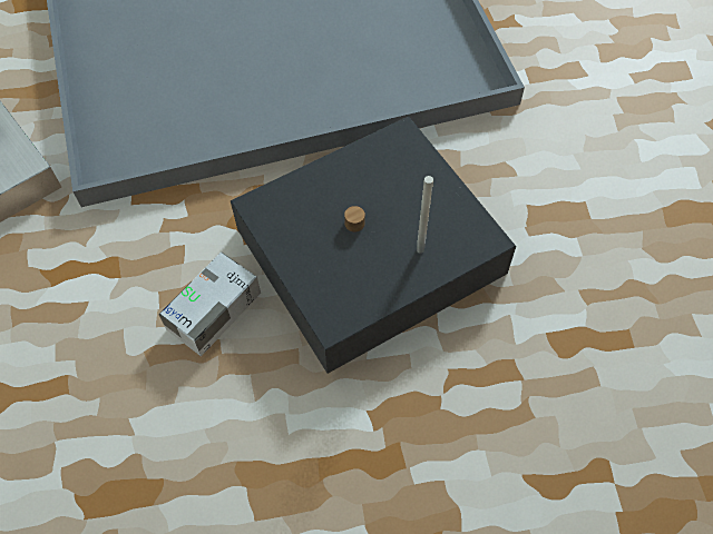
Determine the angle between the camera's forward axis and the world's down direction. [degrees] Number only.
30
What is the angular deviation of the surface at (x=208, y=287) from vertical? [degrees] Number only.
90
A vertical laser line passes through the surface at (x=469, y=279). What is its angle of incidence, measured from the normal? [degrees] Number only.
90
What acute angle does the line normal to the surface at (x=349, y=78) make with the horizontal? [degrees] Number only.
90
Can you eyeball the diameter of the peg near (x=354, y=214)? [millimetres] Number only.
11
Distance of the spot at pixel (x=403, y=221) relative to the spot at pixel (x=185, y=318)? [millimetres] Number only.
135
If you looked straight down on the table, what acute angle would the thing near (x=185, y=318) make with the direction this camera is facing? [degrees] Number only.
38
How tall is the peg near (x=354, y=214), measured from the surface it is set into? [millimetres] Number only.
9
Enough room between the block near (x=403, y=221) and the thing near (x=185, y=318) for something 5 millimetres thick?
Yes
